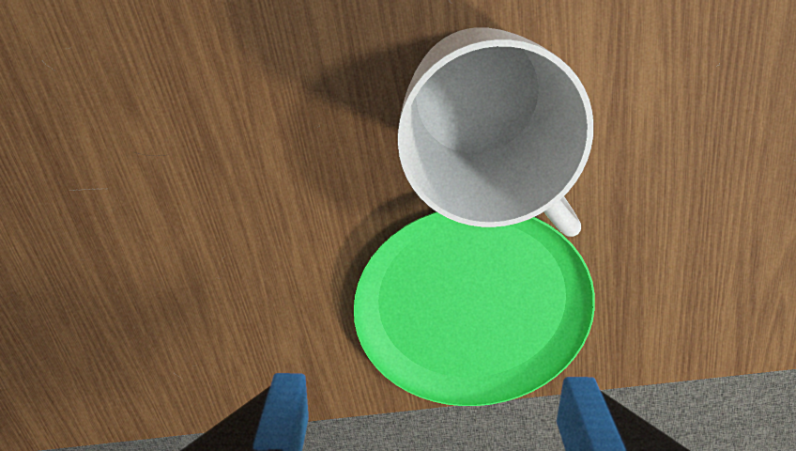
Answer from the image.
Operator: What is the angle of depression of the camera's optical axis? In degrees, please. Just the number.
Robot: 63
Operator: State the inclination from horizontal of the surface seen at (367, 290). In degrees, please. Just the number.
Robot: 32
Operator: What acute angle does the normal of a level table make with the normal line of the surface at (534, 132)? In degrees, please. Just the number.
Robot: 83
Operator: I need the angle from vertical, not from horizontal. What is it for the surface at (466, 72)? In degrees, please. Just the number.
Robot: 90
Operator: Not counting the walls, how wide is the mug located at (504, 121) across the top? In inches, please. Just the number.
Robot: 3.2
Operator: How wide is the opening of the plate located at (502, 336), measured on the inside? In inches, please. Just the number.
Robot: 6.1
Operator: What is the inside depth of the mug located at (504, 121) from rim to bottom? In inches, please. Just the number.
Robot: 3.2
